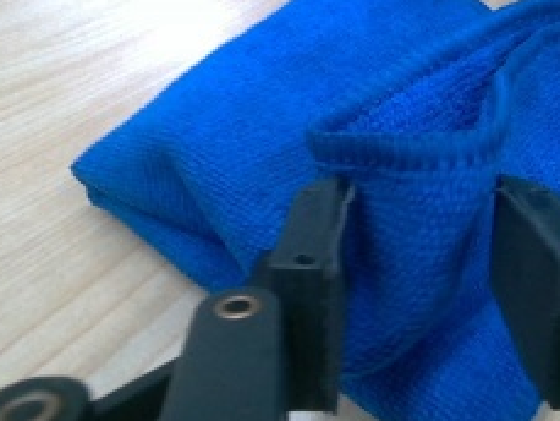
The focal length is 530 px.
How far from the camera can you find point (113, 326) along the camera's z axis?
14.9 cm

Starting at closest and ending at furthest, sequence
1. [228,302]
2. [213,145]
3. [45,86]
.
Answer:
[228,302] < [213,145] < [45,86]

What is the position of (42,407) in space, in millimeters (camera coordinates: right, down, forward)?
(-24, 21, 61)

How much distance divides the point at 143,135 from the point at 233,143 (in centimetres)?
2.5

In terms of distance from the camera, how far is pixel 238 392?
0.185 feet

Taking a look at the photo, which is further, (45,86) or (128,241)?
(45,86)

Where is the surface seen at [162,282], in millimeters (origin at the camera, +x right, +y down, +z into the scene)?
(-32, 20, 155)

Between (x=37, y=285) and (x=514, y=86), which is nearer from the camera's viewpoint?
(x=514, y=86)

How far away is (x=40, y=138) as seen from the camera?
19.1cm

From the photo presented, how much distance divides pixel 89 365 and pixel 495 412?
0.099m

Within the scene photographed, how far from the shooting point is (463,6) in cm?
18.5

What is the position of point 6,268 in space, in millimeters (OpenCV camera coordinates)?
(-75, 16, 162)

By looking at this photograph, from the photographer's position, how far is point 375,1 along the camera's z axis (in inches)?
7.24

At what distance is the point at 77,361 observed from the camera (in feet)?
0.475

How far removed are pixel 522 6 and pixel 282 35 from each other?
7.9cm

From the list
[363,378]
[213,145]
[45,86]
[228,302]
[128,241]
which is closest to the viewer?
[228,302]

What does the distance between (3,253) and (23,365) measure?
36 millimetres

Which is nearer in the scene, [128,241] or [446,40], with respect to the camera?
[446,40]

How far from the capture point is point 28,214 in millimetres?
173

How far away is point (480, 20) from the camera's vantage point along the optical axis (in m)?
0.123

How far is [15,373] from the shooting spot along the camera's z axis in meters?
0.144

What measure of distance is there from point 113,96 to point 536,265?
6.54 inches
